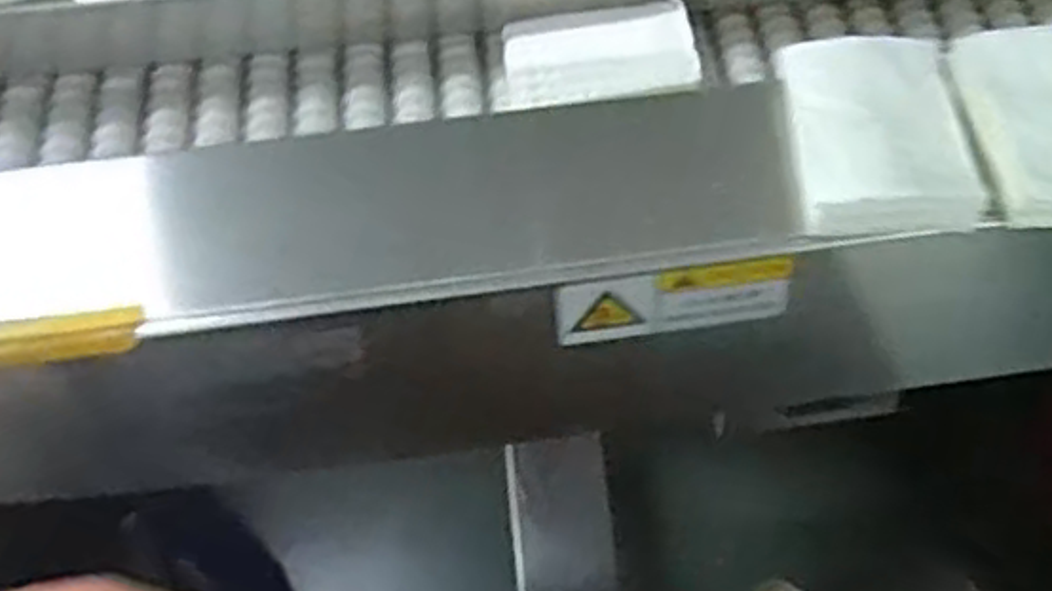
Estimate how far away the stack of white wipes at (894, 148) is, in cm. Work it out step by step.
Opposite edges: (775, 54), (979, 223)
Actual span ≈ 11.8 cm
Span in the image = √((979 − 775)² + (223 − 54)²) = 265 px
Focal length ≈ 1130 px
Depth = focal length × actual span ÷ span in the image = 1130 × 11.8 ÷ 265 = 50.3 cm
